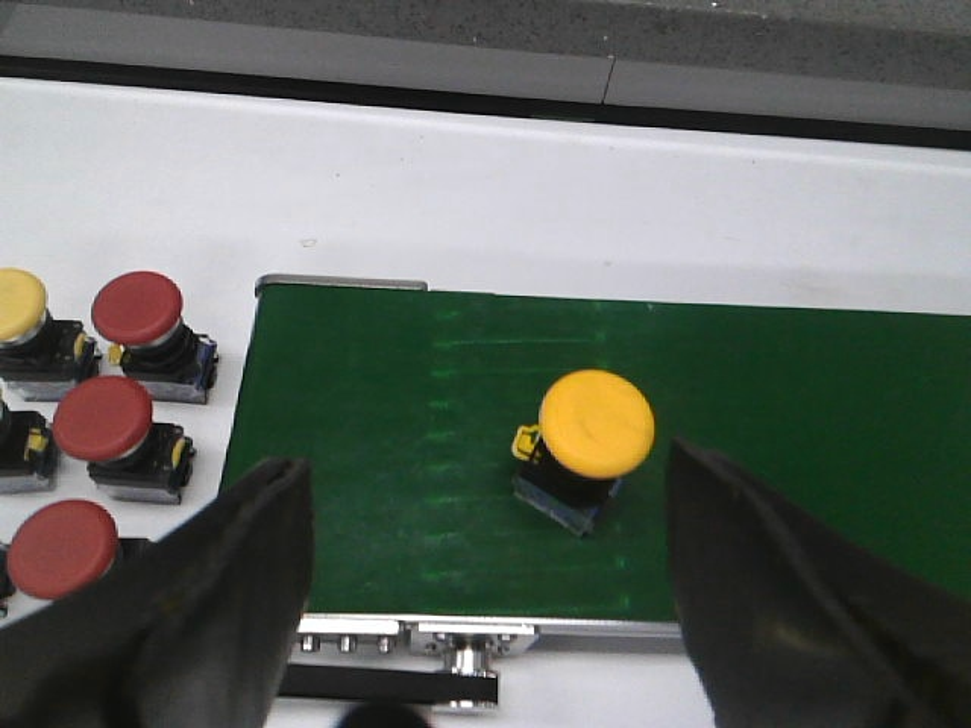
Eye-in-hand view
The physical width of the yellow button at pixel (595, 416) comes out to four centimetres.
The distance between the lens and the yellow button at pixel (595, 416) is twenty-six centimetres.
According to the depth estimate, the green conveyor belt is thirty-three centimetres from the camera.
